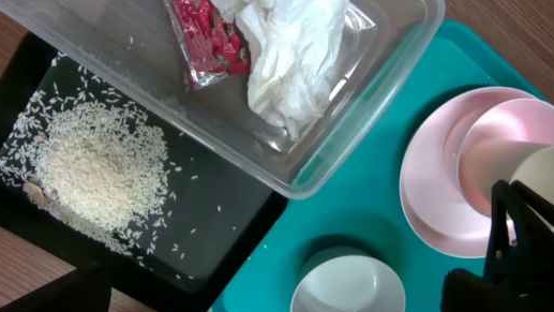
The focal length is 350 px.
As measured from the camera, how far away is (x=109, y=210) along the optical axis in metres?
0.365

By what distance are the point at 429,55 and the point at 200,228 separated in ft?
0.984

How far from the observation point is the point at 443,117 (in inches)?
14.02

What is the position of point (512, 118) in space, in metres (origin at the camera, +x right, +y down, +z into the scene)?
(0.246, -0.039, 0.359)

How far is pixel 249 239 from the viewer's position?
1.245 feet

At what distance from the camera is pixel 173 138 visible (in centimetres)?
35.4

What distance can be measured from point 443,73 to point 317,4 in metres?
0.160

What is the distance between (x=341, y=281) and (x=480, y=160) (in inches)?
7.55

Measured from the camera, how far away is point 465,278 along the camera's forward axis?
85mm

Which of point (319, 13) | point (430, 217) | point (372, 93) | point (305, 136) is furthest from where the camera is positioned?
point (430, 217)

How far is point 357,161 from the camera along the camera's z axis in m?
0.372

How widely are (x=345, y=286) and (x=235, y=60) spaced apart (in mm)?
271

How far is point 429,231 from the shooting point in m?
0.384

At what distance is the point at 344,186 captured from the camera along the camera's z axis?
1.236ft

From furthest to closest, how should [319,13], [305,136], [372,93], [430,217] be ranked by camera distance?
[430,217] > [305,136] > [372,93] > [319,13]

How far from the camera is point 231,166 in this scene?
364 mm

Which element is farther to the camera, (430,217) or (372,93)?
(430,217)

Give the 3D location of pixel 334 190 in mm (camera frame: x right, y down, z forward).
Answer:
(63, 37, 377)

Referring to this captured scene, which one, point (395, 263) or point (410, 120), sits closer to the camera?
point (410, 120)

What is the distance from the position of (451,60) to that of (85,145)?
0.382 metres

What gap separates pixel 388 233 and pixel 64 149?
0.355 meters

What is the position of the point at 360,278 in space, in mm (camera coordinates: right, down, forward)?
(94, 137, 388)

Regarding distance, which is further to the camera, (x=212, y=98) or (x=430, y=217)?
(x=430, y=217)
